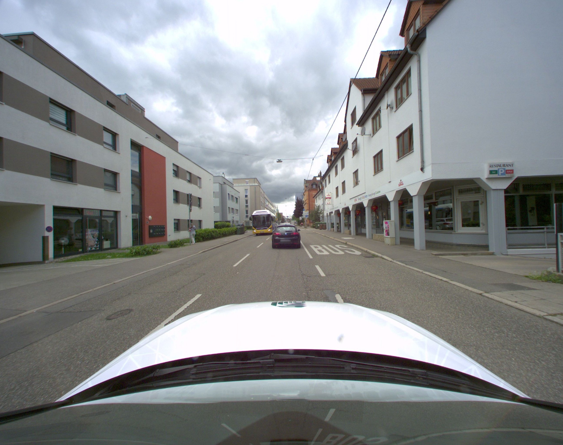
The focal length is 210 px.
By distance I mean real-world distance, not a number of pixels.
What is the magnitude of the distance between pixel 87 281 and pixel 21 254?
844 cm

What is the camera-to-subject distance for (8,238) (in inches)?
414

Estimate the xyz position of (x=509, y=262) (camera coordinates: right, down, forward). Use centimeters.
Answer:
(760, 137, 714)

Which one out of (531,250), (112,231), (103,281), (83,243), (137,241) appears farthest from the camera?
(137,241)

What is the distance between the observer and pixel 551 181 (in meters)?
10.0

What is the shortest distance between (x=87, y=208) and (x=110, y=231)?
388 centimetres

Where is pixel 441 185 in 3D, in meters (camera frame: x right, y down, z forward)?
(8.16, -1.85, 11.02)

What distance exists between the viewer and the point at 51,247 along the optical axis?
10.6 m

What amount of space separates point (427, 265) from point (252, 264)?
6.07m

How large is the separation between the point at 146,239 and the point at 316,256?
51.1ft

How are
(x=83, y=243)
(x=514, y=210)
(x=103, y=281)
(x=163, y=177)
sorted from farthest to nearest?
(x=163, y=177) → (x=83, y=243) → (x=514, y=210) → (x=103, y=281)

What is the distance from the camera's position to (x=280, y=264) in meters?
7.76

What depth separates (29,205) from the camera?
993 centimetres

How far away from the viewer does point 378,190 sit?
1425cm

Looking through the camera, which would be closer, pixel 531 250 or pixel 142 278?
pixel 142 278

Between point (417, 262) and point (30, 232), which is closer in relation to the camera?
point (417, 262)

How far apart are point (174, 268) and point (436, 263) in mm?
9583

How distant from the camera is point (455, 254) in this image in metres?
8.76

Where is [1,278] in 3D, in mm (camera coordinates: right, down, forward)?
(-9140, 1821, 6772)

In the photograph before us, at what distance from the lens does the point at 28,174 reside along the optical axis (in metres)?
9.73

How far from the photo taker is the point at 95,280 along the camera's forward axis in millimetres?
6332

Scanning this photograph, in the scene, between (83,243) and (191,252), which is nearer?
(191,252)

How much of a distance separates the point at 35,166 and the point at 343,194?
23.1 meters
